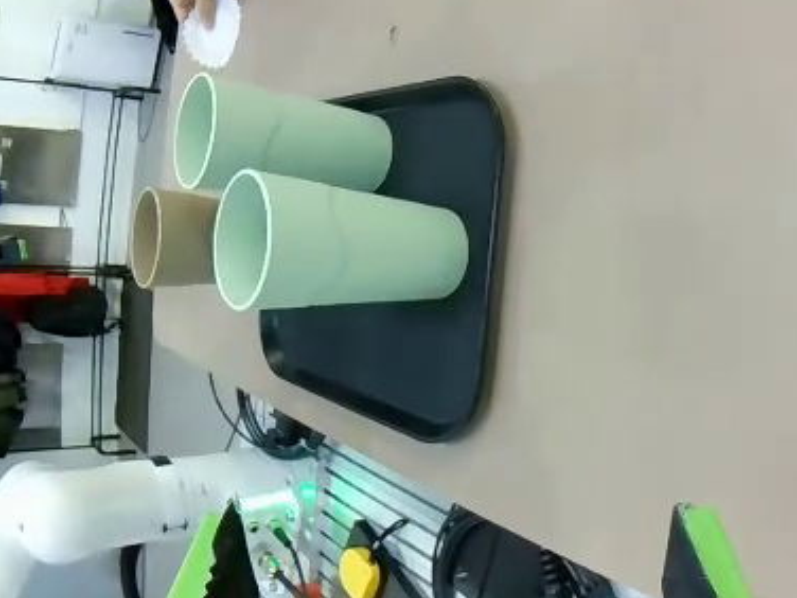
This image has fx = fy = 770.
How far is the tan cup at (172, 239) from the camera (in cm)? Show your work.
Physical size ≈ 7.8 cm
Edges: (170, 284), (175, 191)
Size in the image = √((175 - 170)² + (284 - 191)²) = 93 px
Distance = focal length × physical size / size in the image = 770 × 7.8 / 93 = 64.6 cm
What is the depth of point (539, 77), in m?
0.48
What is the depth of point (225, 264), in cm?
48.9
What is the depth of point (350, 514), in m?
0.93
